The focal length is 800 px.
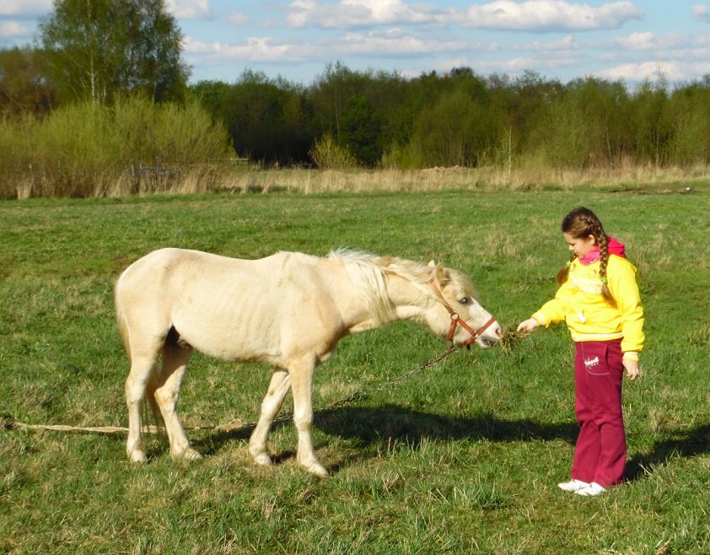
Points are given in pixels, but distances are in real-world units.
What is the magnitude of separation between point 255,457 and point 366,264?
5.87 ft

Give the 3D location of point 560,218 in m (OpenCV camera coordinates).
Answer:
(5.83, -1.69, 22.64)

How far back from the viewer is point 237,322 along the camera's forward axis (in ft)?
20.5

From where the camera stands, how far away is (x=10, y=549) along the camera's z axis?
15.4 feet

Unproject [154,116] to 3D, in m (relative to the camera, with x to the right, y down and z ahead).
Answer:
(-8.76, -7.03, 34.91)

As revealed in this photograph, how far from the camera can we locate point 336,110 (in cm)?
7269

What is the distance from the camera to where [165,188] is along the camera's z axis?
33.5 meters

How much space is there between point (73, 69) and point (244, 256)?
1329 inches

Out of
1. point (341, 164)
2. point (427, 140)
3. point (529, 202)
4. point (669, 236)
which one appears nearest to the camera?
point (669, 236)

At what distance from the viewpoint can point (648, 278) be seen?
13.5 metres

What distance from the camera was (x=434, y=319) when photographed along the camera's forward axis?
6410mm

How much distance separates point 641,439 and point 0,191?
27.9 m

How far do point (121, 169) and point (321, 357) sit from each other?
2813 centimetres

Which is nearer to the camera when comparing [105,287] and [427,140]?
[105,287]

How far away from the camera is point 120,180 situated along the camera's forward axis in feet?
104

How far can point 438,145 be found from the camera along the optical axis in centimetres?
5375

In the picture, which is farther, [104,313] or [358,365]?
[104,313]

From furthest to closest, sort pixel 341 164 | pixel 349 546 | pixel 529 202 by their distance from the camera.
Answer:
pixel 341 164 > pixel 529 202 > pixel 349 546

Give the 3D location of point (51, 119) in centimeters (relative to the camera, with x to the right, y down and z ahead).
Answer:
(-1235, -644, 3250)

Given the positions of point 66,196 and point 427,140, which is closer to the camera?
point 66,196

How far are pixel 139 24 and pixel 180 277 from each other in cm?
4459

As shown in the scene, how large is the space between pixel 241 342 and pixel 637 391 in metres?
4.17

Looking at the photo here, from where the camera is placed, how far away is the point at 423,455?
6.40 meters
